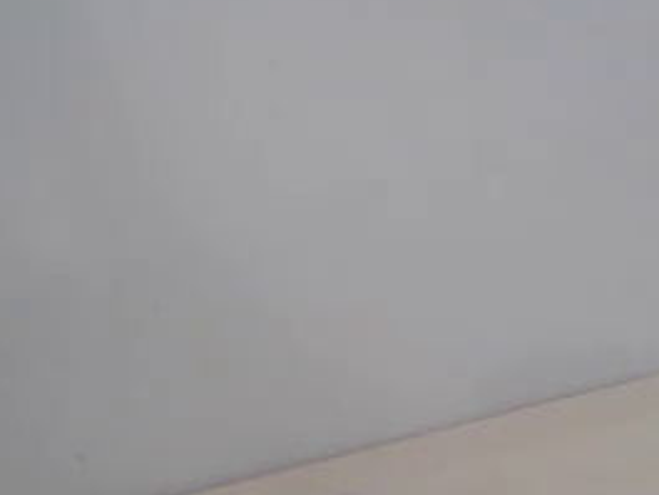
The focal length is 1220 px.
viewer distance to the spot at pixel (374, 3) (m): 0.646
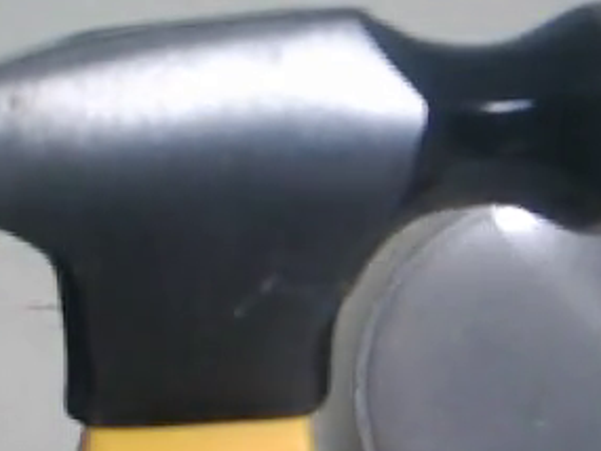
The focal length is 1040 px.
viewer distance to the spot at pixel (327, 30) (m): 0.087
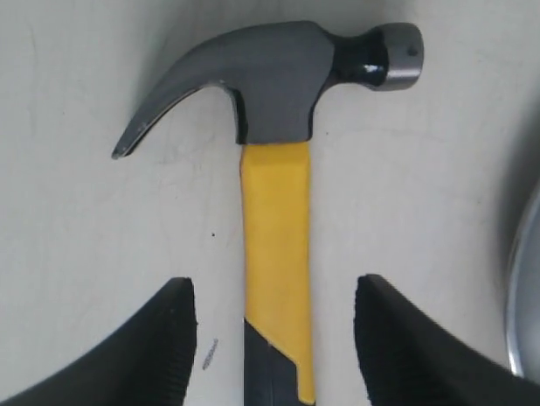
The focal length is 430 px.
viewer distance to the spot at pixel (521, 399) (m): 0.064
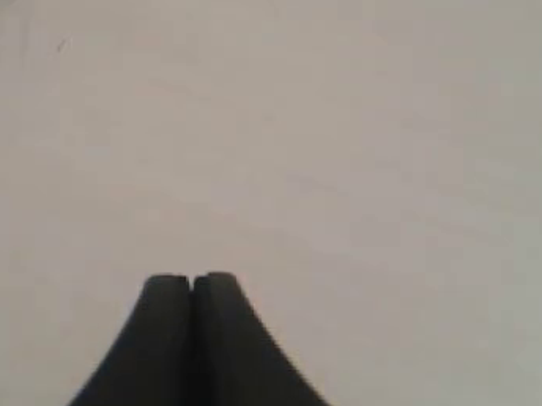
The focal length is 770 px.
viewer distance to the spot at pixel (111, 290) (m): 0.294
